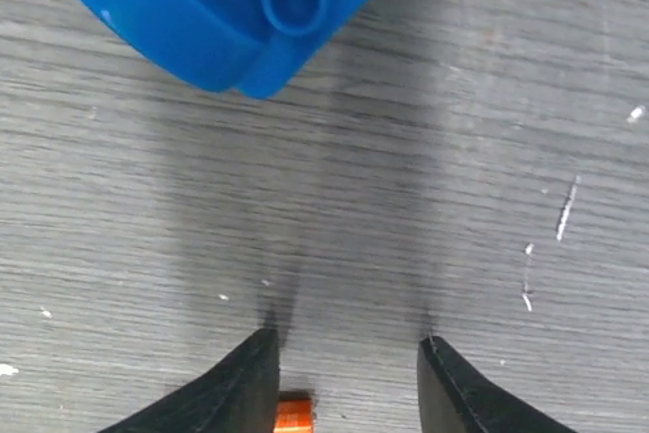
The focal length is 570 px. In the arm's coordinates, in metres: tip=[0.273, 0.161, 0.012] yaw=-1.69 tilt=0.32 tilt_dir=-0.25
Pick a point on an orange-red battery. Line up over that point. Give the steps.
Orange-red battery: pixel (295, 410)
Where the gripper would land: (346, 337)
Gap right in the image ≈ -0.015 m
Gap up in the image ≈ -0.024 m
Image right, in the arm's axes = (cos(yaw), sin(yaw)) = (cos(-1.69), sin(-1.69)) = (-0.119, -0.993)
Image up, in the arm's axes = (-sin(yaw), cos(yaw)) = (0.993, -0.119)
Move = gap right · image right + gap up · image up = -0.015 · (-0.119, -0.993) + (-0.024) · (0.993, -0.119) = (-0.022, 0.018) m
New position = tip + move = (0.273, 0.161) + (-0.022, 0.018) = (0.251, 0.179) m
Distance to move = √((-0.022)² + 0.018²) = 0.028 m
Lined up before moving (within 0.02 m)? 0.028 ≥ 0.02, so no
